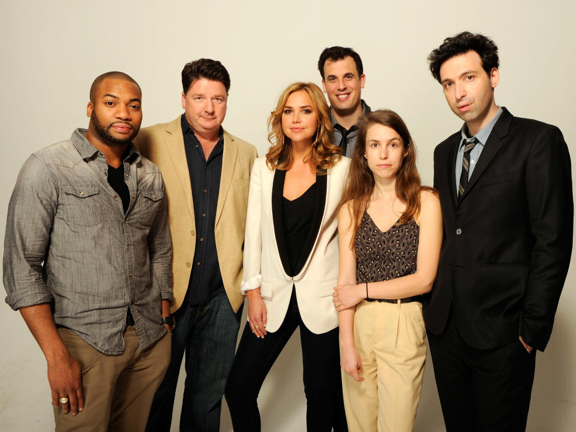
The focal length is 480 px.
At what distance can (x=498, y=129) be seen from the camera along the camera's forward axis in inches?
84.3

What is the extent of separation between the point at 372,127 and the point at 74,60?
130 inches

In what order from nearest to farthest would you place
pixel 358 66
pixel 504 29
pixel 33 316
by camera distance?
pixel 33 316, pixel 358 66, pixel 504 29

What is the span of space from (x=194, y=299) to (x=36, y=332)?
36.4 inches

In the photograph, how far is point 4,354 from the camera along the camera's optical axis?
176 inches

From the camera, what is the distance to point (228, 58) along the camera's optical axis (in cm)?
425

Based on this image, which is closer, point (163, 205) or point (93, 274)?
point (93, 274)

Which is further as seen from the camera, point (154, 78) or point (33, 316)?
point (154, 78)

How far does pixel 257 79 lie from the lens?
4.23 metres

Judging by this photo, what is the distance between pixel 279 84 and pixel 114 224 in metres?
2.51

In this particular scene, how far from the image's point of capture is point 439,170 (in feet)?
7.82

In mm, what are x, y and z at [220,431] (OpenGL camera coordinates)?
(-484, -1538, -3419)

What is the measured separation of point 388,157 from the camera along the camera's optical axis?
2.33 m

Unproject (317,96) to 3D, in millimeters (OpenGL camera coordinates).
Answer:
(159, 643, -2582)

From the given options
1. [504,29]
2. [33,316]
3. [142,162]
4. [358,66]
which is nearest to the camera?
[33,316]

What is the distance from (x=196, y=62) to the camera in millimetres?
2683

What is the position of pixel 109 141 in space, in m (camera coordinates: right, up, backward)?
(-0.80, 0.33, -2.16)

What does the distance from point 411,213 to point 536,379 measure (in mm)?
2528

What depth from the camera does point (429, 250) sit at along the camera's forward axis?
7.32 ft

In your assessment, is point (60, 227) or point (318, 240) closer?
point (60, 227)

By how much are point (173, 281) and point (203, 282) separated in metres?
0.17

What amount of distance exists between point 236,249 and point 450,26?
276cm

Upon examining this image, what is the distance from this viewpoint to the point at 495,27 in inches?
156
